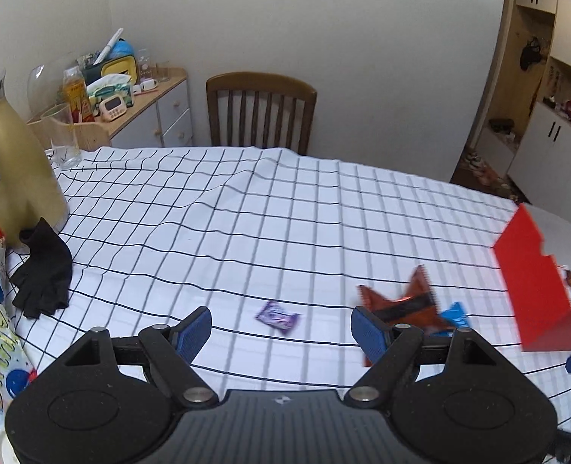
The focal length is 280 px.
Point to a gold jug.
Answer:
(16, 173)

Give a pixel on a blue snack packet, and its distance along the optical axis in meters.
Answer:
(454, 316), 0.270 meters

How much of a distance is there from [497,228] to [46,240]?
2.460ft

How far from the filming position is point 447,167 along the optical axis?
3.911 ft

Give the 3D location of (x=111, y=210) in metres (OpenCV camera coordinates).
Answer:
(-0.279, -0.037, 0.391)

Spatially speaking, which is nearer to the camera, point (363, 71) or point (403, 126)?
point (363, 71)

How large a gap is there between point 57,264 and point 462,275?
56.4cm

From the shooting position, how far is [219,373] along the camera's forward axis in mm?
241

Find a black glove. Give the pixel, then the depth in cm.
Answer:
[45,275], 27.4 cm

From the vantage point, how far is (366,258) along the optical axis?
36.2 cm

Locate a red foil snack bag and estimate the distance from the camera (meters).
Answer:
(402, 301), 0.248 meters

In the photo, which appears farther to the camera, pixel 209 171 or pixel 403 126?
pixel 403 126

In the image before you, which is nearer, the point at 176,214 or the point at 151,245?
the point at 151,245

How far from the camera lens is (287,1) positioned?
0.759 meters

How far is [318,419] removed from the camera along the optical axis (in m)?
0.049

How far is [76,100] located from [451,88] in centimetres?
131.0

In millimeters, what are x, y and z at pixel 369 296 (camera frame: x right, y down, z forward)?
(87, 65, 278)

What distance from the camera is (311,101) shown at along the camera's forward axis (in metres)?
0.909

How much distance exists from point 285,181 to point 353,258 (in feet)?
0.603

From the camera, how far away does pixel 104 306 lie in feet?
0.900

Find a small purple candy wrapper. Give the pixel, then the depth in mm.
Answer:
(278, 317), 284 mm

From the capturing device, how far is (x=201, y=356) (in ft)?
0.825
